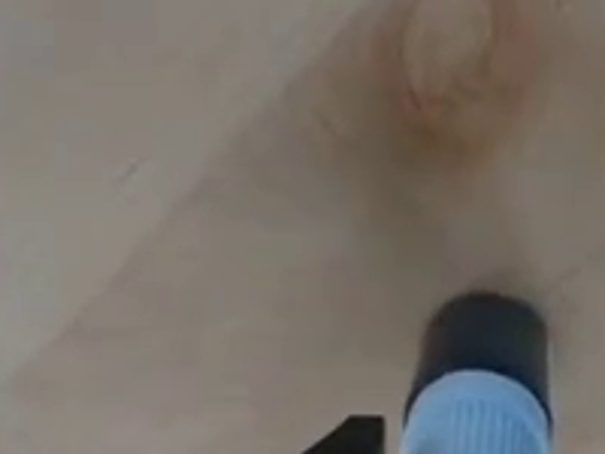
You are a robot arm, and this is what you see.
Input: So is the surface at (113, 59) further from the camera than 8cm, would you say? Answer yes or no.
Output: Yes
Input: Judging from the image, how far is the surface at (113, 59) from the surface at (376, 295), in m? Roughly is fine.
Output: Estimated: 0.05m.
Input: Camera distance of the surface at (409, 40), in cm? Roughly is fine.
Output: I'd say 13cm.
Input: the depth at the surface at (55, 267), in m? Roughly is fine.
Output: About 0.15m.
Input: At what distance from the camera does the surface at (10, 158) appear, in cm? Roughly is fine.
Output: It's roughly 15cm from the lens.
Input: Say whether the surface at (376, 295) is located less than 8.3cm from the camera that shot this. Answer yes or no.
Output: No
